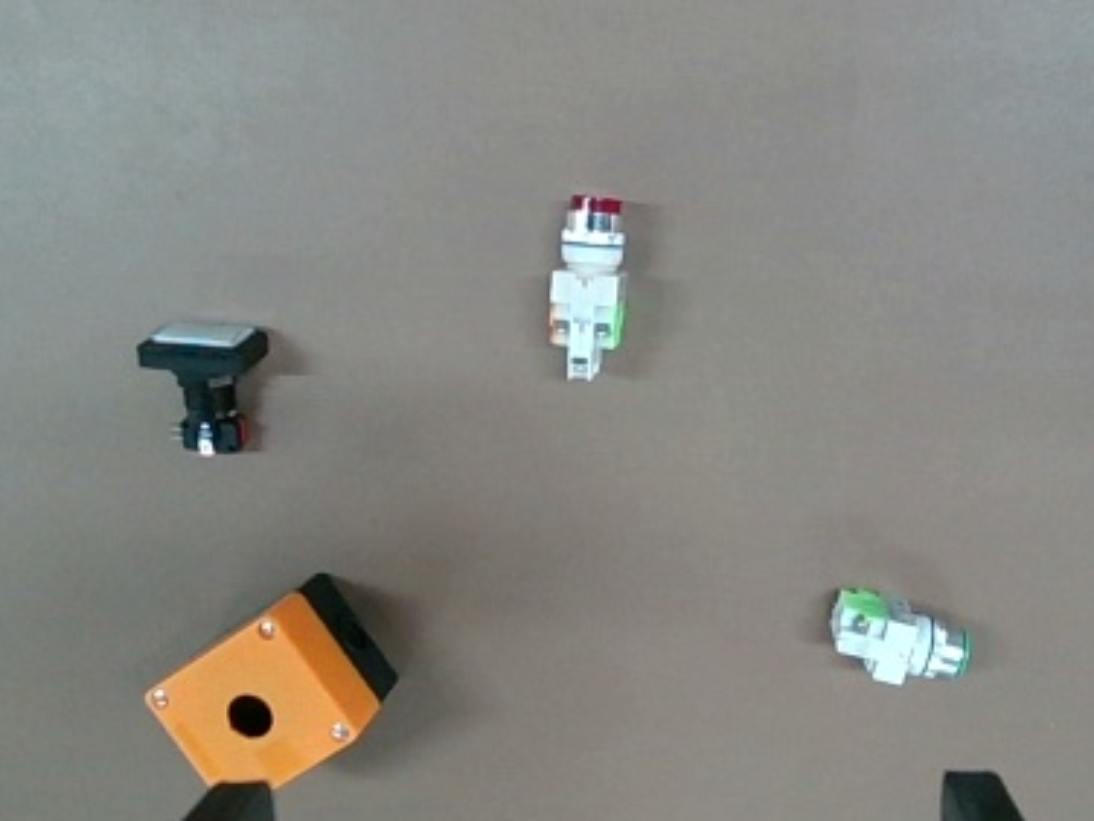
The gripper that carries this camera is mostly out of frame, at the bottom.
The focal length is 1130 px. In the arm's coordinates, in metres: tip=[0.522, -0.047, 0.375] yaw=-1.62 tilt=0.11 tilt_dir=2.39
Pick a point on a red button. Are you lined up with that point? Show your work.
Red button: at (589, 283)
Spot straight below the gripper: (721, 368)
Offset right in the picture ≈ -0.057 m
Offset up in the picture ≈ 0.045 m
Picture right, in the arm's axes = (cos(yaw), sin(yaw)) = (cos(-1.62), sin(-1.62)) = (-0.049, -0.999)
Picture up, in the arm's axes = (-sin(yaw), cos(yaw)) = (0.999, -0.049)
Move = offset right × picture right + offset up × picture up = -0.057 × (-0.049, -0.999) + 0.045 × (0.999, -0.049) = (0.048, 0.055) m
New position = tip + move = (0.522, -0.047) + (0.048, 0.055) = (0.570, 0.008) m
Length of the move = √(0.048² + 0.055²) = 0.073 m
Lined up (within 0.02 m)? 0.073 ≥ 0.02, so no
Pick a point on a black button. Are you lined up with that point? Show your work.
Black button: at (208, 385)
Spot straight below the gripper: (721, 368)
Offset right in the picture ≈ -0.242 m
Offset up in the picture ≈ -0.001 m
Picture right, in the arm's axes = (cos(yaw), sin(yaw)) = (cos(-1.62), sin(-1.62)) = (-0.049, -0.999)
Picture up, in the arm's axes = (-sin(yaw), cos(yaw)) = (0.999, -0.049)
Move = offset right × picture right + offset up × picture up = -0.242 × (-0.049, -0.999) + (-0.001) × (0.999, -0.049) = (0.011, 0.242) m
New position = tip + move = (0.522, -0.047) + (0.011, 0.242) = (0.533, 0.195) m
Length of the move = √(0.011² + 0.242²) = 0.242 m
Lined up (within 0.02 m)? 0.242 ≥ 0.02, so no
